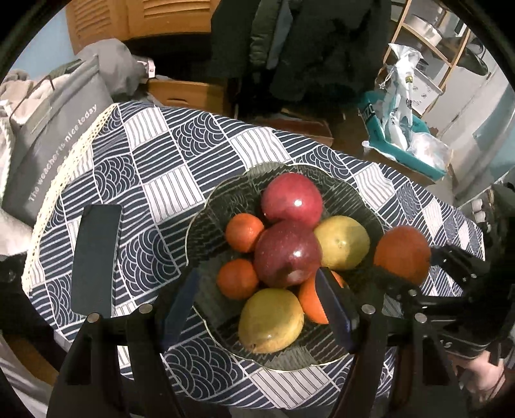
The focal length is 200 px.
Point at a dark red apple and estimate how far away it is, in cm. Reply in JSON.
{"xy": [288, 253], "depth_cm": 17.4}
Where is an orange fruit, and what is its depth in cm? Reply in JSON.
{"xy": [237, 279], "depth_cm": 19.0}
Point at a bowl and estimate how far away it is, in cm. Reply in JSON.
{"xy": [237, 195], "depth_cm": 26.5}
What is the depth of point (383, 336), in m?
0.05
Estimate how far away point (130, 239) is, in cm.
21.9
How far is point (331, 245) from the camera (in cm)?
20.2
